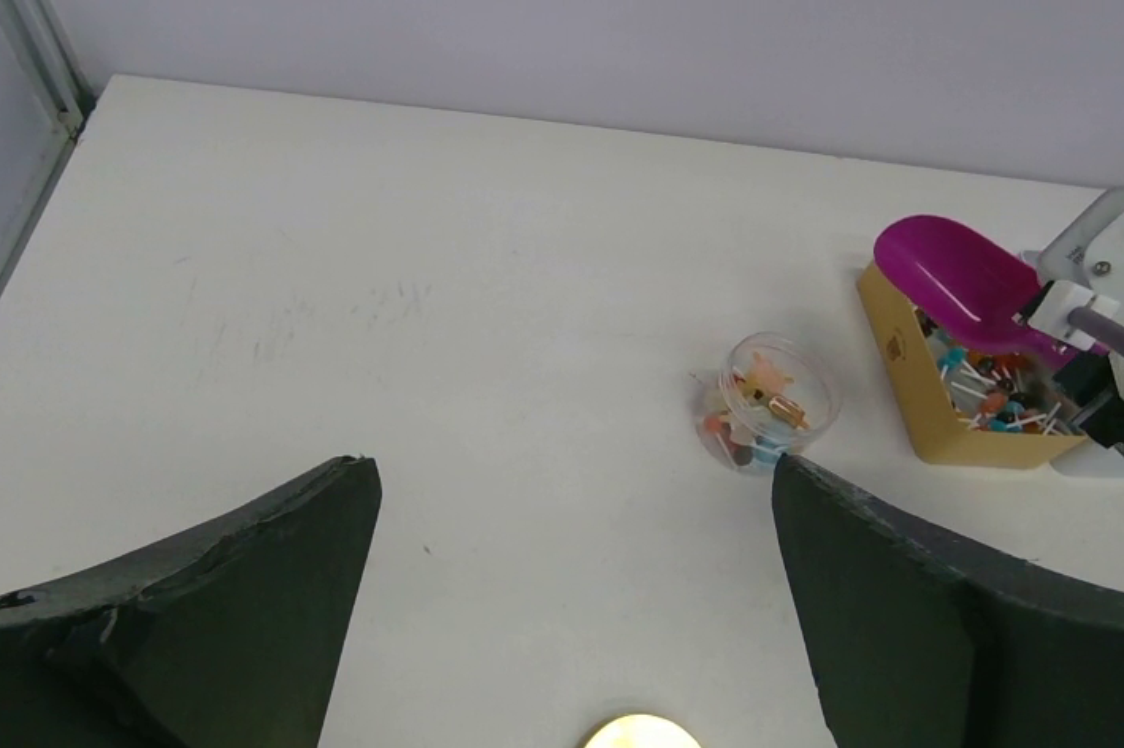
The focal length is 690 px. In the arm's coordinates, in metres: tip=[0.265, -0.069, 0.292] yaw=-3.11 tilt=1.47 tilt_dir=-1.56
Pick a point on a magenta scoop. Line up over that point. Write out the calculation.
Magenta scoop: at (945, 265)
Spot straight below the gripper: (479, 695)
Offset right in the picture ≈ 0.263 m
Offset up in the picture ≈ 0.239 m
Picture right, in the arm's axes = (cos(yaw), sin(yaw)) = (cos(-3.11), sin(-3.11)) = (-1.000, -0.032)
Picture up, in the arm's axes = (-sin(yaw), cos(yaw)) = (0.032, -1.000)
Move = offset right · picture right + offset up · picture up = 0.263 · (-1.000, -0.032) + 0.239 · (0.032, -1.000) = (-0.255, -0.247) m
New position = tip + move = (0.265, -0.069) + (-0.255, -0.247) = (0.010, -0.316) m
Length of the move = √((-0.255)² + (-0.247)²) = 0.355 m
Lined up already (within 0.02 m)? 0.355 ≥ 0.02, so no
